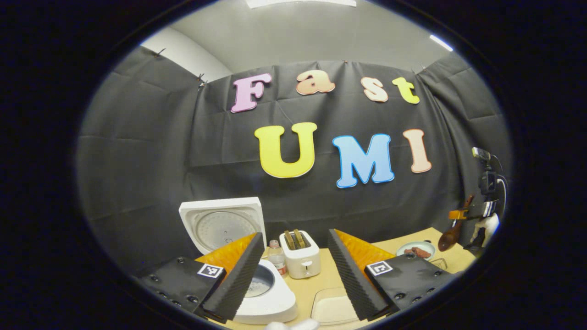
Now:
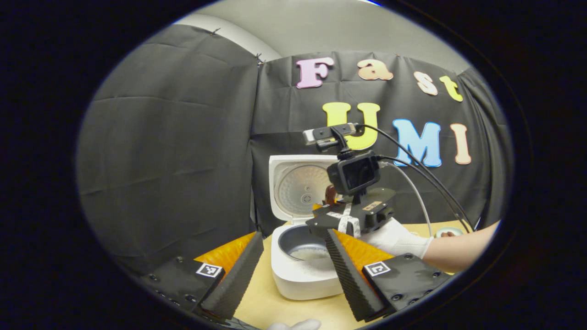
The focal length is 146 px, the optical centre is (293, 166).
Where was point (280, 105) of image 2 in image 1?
[214, 132]
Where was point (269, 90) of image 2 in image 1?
[205, 116]
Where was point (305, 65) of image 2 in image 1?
[241, 85]
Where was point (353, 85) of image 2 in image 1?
[290, 103]
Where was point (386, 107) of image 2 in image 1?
[326, 124]
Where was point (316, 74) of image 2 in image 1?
[251, 95]
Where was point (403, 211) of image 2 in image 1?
[359, 231]
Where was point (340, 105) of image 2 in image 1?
[273, 128]
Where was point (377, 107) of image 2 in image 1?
[313, 126]
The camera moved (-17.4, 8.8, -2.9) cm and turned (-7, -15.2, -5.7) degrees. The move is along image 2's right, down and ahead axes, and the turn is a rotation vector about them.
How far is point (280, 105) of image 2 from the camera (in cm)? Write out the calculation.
In image 1: (214, 132)
Lens distortion: too large to triangulate
Estimated depth ≈ 99.3 cm
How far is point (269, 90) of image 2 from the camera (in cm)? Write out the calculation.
In image 1: (205, 116)
Lens distortion: too large to triangulate
Estimated depth ≈ 101.7 cm
